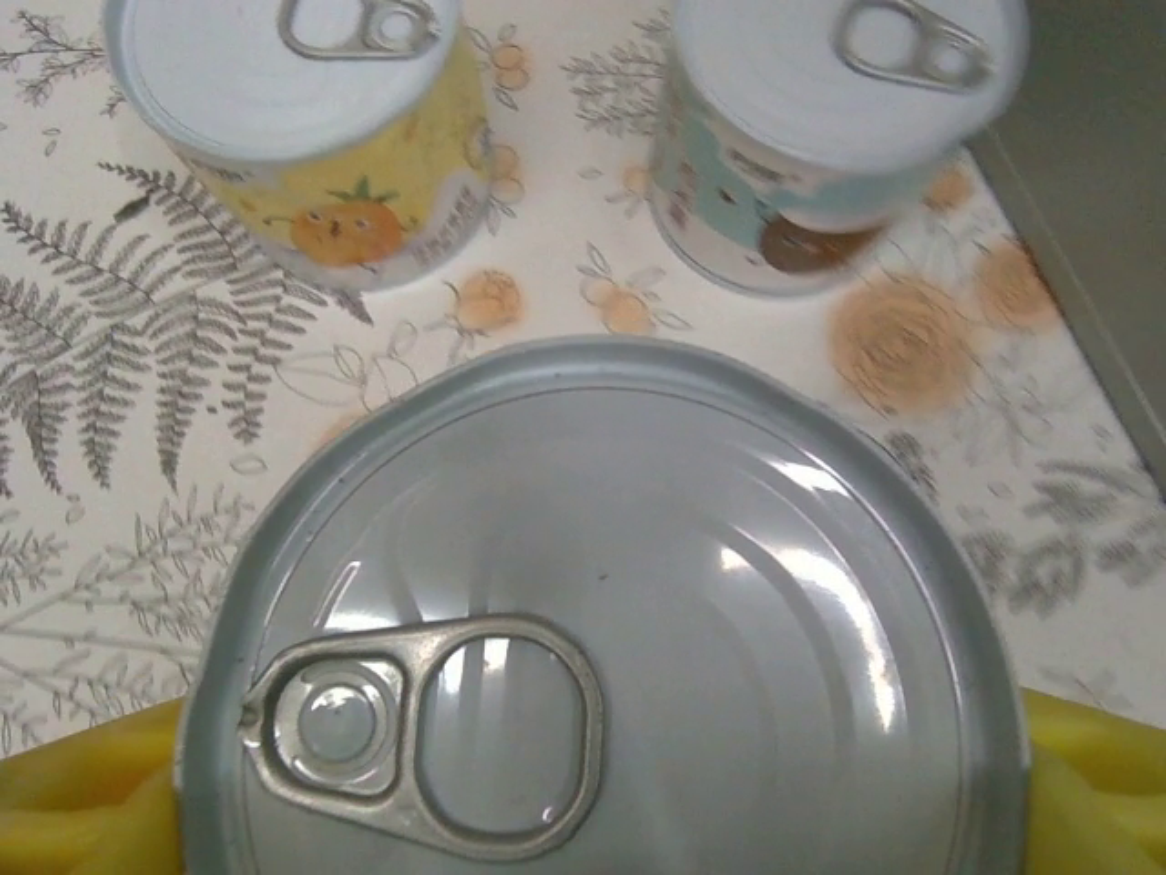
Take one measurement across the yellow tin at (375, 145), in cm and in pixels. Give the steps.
Actual span ≈ 7.9 cm
Endpoints: (170, 145), (489, 145)
Apparent span = 489 − 170 = 319 px
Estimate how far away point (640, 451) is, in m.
0.068
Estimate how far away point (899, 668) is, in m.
0.064
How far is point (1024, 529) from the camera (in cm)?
18.7
